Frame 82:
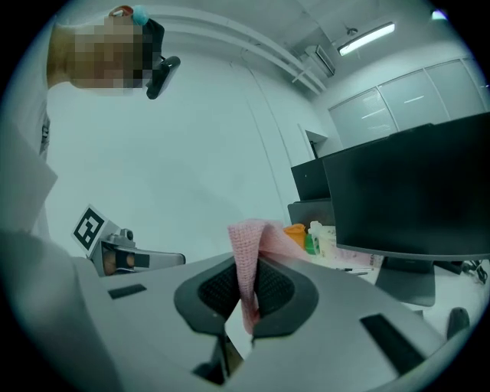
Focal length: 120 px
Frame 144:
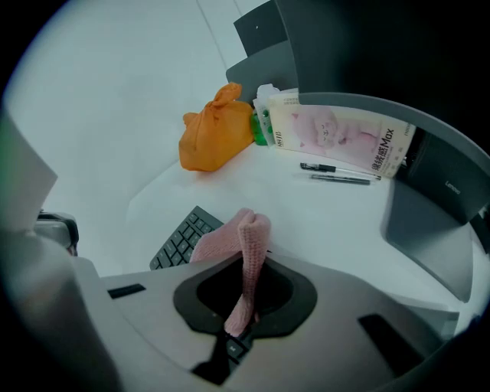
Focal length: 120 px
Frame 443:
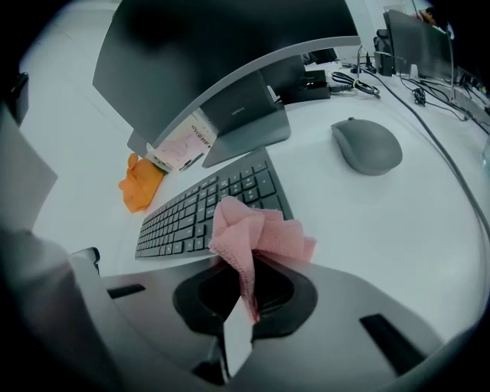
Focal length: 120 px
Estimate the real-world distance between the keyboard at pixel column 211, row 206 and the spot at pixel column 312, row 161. Approximately 5.7 inches.
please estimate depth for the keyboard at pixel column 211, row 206 Approximately 6.0 inches.
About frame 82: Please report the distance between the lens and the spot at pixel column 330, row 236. Approximately 15.9 inches.
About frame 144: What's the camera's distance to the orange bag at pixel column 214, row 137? Approximately 10.6 inches.
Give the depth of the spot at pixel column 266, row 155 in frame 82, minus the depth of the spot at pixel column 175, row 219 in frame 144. 31.2 inches.
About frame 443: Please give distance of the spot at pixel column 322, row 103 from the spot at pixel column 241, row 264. Approximately 12.9 inches.
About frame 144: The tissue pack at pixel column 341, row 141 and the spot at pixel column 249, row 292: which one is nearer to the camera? The spot at pixel column 249, row 292.
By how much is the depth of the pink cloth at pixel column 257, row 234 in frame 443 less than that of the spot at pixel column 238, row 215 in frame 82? 27.6 inches.
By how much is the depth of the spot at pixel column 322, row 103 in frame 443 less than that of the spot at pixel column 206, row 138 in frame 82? 21.8 inches.
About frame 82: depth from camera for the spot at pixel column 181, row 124 Approximately 26.1 inches.
